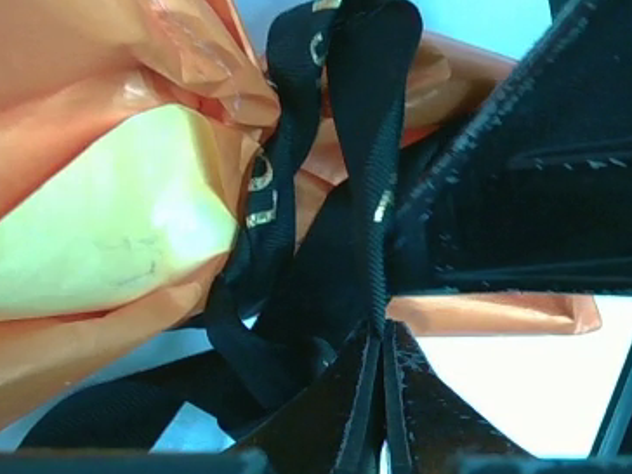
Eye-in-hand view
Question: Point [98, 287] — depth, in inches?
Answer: 5.3 in

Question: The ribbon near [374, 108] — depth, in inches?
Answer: 5.5 in

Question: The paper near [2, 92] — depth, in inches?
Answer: 4.5 in

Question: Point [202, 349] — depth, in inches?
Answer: 7.3 in

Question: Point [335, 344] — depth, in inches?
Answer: 6.2 in

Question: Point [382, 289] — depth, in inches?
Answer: 5.3 in

